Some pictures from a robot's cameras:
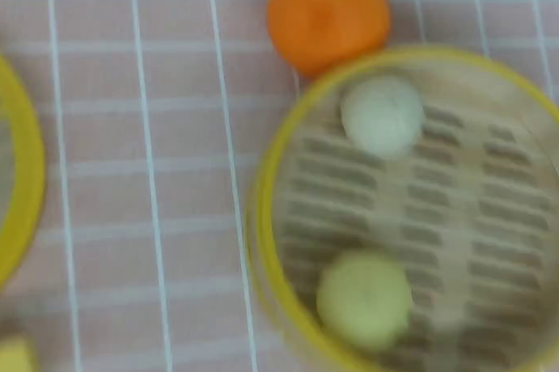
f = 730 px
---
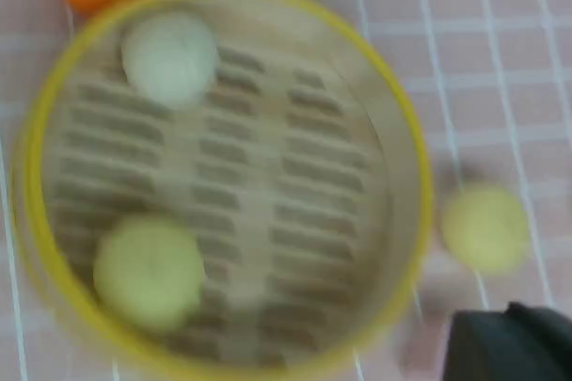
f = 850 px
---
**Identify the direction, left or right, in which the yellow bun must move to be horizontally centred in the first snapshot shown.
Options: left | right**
left

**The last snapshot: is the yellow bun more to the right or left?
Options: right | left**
left

